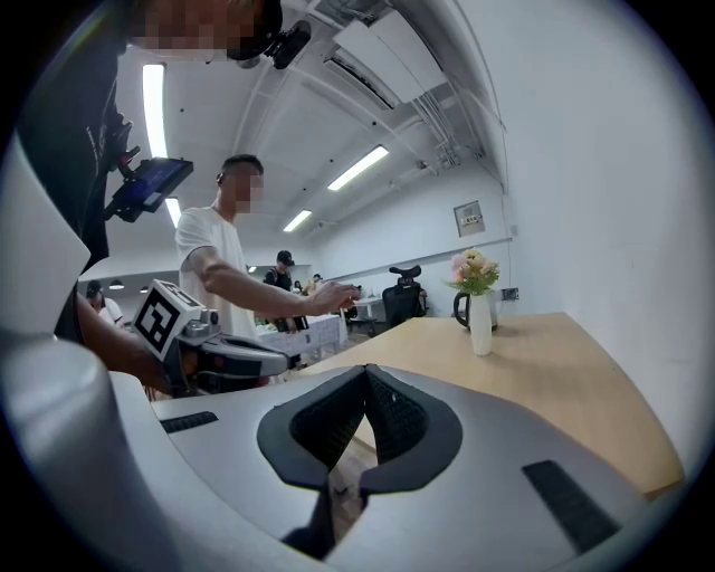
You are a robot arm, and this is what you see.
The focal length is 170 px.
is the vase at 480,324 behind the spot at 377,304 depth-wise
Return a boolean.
False
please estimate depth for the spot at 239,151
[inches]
72.7 inches
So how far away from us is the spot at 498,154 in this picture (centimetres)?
138.0 centimetres
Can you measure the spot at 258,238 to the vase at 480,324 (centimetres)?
552.1 centimetres
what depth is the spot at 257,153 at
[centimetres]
201.9 centimetres
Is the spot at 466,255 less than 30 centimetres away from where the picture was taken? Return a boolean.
False
